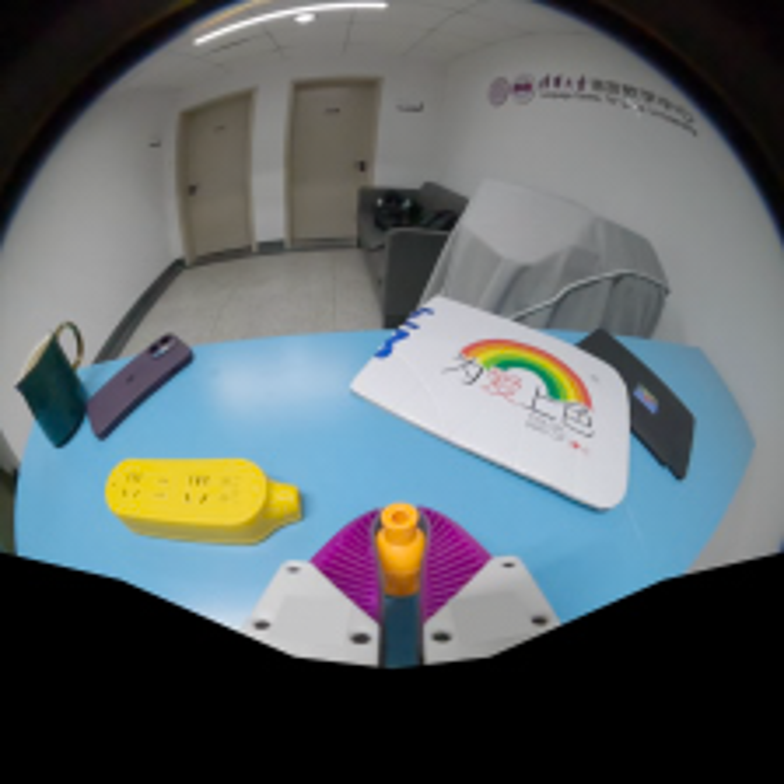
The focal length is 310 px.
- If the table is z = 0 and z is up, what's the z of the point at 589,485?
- 1.5 cm
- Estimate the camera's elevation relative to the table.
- 21.0 cm
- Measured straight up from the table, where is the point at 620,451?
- 2.0 cm
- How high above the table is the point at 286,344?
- 0.0 cm
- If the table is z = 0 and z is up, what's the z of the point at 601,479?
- 1.6 cm
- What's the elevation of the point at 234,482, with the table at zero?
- 3.2 cm
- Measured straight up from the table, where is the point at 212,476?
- 3.2 cm
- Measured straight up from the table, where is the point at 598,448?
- 1.8 cm
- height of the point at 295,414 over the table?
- 0.0 cm
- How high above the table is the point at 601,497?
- 1.6 cm
